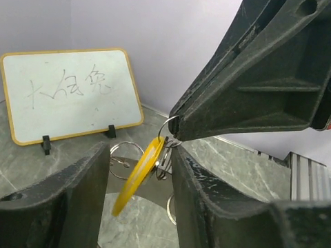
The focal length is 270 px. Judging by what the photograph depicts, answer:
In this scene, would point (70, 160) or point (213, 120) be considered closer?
point (213, 120)

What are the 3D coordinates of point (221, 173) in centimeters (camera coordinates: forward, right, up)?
(63.4, 12.9, -11.5)

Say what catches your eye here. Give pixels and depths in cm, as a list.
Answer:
- whiteboard [72, 92]: 61.6 cm

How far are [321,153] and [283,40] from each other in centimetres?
69.5

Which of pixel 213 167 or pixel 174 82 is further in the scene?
pixel 174 82

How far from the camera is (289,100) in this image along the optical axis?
0.16 m

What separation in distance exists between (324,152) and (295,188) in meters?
0.15

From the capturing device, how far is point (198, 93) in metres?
0.13

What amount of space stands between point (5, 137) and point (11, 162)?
77mm

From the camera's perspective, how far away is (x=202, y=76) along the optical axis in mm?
138

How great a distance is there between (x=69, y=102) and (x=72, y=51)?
0.431ft

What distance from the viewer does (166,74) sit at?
751 millimetres

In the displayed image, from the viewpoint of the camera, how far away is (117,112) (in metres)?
0.65

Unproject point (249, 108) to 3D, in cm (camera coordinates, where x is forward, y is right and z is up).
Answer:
(14.6, 4.5, 0.8)

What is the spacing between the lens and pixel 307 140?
711mm

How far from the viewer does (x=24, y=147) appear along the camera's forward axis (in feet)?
1.86

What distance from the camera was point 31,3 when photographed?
2.048ft

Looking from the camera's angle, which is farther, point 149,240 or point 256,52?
point 256,52
